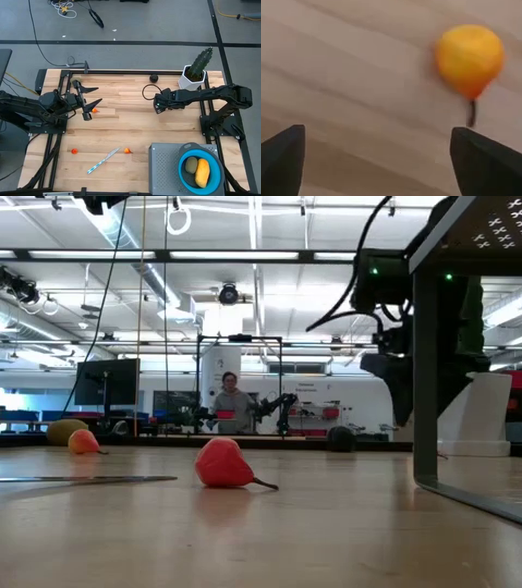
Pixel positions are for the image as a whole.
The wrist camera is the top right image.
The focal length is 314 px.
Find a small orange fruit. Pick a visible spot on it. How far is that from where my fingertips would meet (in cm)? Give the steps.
Where the fingertips would meet: at (385, 137), depth ~ 10.9 cm
Small orange fruit: at (468, 61), depth ~ 14.6 cm
Forward = object depth - fingertip depth = 14.6 - 10.9 = 3.7 cm
Right of the fingertips ~ 4.2 cm
Down from the fingertips ~ -2.9 cm
Straight-line distance = sqrt(forward**2 + right**2 + down**2) = sqrt(3.7**2 + 4.2**2 + (-2.9)**2) = 6.3 cm
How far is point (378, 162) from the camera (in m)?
0.16
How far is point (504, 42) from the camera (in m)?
0.17
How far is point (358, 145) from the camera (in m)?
0.16
